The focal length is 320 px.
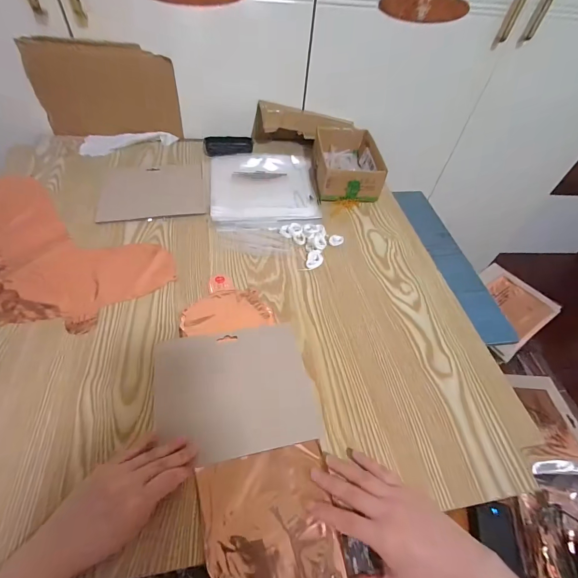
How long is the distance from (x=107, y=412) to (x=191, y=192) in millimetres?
446

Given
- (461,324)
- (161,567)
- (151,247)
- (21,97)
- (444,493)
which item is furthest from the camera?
(21,97)

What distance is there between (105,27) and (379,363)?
2.584ft

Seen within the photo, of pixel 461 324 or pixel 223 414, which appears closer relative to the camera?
pixel 223 414

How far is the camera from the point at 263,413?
0.392 meters

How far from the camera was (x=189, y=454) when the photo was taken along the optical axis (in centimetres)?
35.6

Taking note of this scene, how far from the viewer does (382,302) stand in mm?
522

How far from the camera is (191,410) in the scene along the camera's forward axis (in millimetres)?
390

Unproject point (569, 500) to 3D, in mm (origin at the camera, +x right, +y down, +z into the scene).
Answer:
(544, 411, 629)

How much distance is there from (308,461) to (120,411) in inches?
9.02

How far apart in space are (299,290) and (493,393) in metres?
0.306

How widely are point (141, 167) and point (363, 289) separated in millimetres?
552

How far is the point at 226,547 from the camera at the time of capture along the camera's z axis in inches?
12.28

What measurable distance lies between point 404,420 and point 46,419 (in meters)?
0.428

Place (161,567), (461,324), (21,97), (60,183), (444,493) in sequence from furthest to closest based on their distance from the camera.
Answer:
1. (21,97)
2. (60,183)
3. (461,324)
4. (444,493)
5. (161,567)

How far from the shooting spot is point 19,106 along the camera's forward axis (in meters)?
1.120

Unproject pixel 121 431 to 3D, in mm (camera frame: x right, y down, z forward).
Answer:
(-192, 164, 369)

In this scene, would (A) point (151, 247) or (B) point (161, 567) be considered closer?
(B) point (161, 567)

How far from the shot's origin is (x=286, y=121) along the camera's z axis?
0.780 m

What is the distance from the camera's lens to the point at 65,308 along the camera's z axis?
0.467 meters

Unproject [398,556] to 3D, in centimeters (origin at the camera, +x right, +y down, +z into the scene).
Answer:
(10.0, 24.3, 29.4)

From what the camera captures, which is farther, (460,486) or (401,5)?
(401,5)

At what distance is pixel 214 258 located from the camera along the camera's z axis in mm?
549
